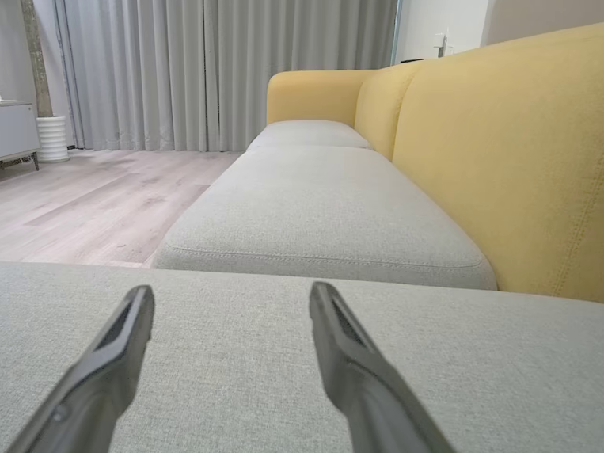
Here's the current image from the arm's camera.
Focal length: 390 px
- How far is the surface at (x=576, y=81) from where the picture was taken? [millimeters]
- Maybe 601 mm.
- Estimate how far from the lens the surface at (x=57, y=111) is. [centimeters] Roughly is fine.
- The surface at (x=57, y=111) sits about 339 cm away.
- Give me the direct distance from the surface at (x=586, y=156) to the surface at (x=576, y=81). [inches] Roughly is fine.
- The distance is about 4 in.
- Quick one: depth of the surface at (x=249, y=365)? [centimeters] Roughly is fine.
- Its depth is about 28 cm.
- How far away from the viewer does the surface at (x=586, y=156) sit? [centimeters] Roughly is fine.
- About 56 cm from the camera.
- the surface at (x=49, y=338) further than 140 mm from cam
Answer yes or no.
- Yes
